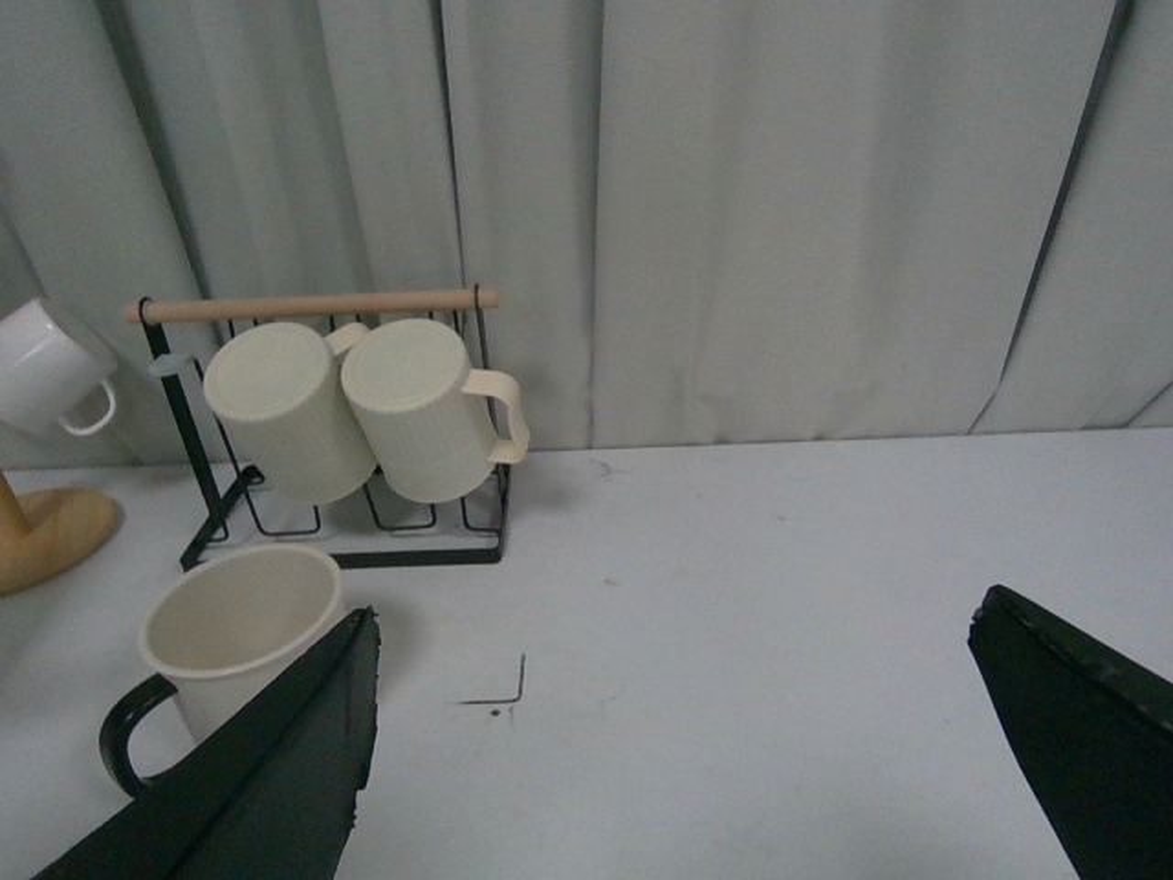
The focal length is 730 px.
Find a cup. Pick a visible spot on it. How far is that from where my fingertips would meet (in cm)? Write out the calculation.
Where the fingertips would meet: pixel (644, 612), depth ≈ 10.0 cm
Cup: pixel (413, 385), depth ≈ 41.4 cm
Forward = object depth − fingertip depth = 41.4 − 10.0 = 31.4 cm
Right of the fingertips ≈ -10.7 cm
Down from the fingertips ≈ -5.8 cm
Straight-line distance = √(forward² + right² + down²) = √(31.4² + (-10.7)² + (-5.8)²) = 33.7 cm
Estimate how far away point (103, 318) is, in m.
0.536
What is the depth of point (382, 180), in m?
0.476
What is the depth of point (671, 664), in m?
0.429
